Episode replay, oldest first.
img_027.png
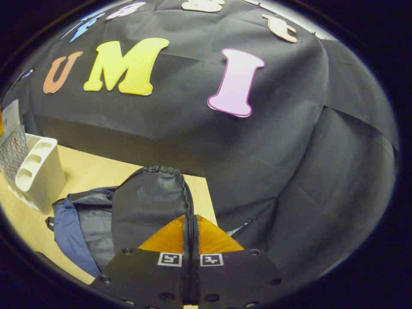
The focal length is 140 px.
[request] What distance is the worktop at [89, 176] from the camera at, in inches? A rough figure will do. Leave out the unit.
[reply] 17
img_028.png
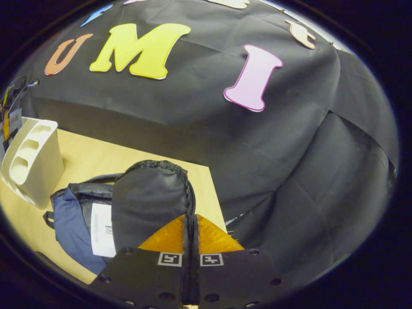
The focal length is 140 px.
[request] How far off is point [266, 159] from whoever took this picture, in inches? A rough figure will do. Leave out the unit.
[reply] 26
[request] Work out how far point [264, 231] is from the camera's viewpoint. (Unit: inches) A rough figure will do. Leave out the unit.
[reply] 27
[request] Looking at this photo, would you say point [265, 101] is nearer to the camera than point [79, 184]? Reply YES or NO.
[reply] NO
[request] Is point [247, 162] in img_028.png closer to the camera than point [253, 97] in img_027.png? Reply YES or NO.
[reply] NO
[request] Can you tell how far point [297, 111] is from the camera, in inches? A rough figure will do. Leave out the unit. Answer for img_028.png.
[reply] 21
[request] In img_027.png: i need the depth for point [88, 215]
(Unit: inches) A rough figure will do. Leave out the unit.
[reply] 11
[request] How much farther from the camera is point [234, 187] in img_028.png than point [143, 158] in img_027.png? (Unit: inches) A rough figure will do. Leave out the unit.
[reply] 6
